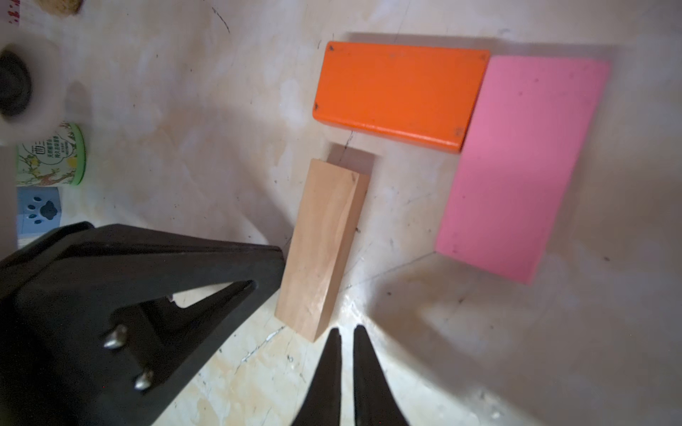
Going straight from the pink block at (538,96) to the orange block at (401,93) covers 0.039 m.
The camera sees the orange block at (401,93) at a depth of 0.084 m.
The object referred to as the orange block at (401,93) is roughly 0.058 m long.
